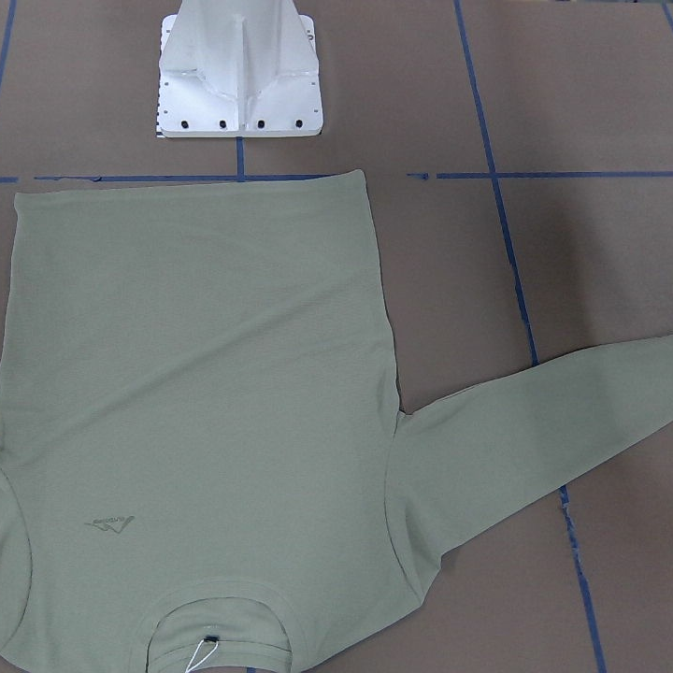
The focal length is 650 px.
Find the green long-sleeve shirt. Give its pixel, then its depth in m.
(199, 442), 0.818 m
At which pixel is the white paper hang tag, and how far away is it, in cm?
(216, 638), 72.3 cm
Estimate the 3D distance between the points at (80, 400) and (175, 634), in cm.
31.1
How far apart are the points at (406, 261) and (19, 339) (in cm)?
55.4
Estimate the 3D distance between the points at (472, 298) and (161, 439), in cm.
47.7
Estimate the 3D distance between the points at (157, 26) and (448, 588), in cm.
100.3
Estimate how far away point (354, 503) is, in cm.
78.2
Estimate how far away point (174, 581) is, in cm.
73.7
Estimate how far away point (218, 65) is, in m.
1.004
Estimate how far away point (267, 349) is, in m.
0.873
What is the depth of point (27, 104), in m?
1.040
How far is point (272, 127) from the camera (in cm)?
102.3
